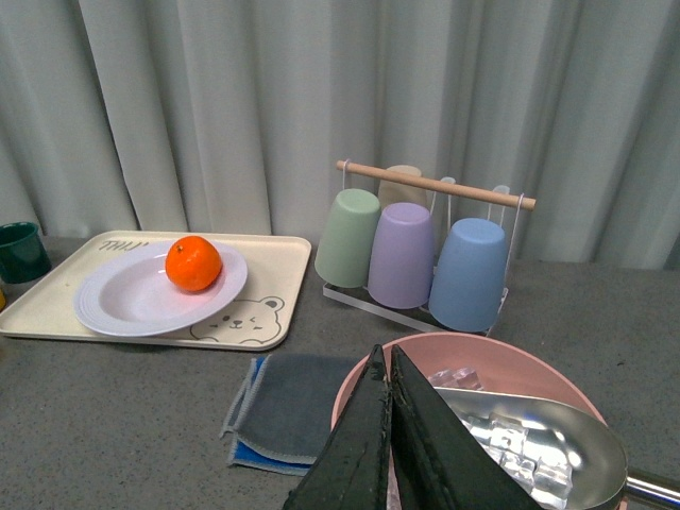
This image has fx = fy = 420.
Question: I'm curious how wide the orange located at (192, 260) is. In m, please. No need to be exact. Leave out the unit.
Answer: 0.07

Question: please estimate depth for the silver scoop located at (602, 478)
In m, please. No need to be exact. Leave out the unit.
Answer: 0.27

Question: how far is the silver scoop located at (602, 478) from the pink bowl located at (506, 369) in real life
In m, please. No need to be exact. Leave out the unit.
Answer: 0.12

Question: How much distance separates the camera from the orange located at (192, 260) (m)? No need to be exact. Leave out the unit.
Answer: 0.56

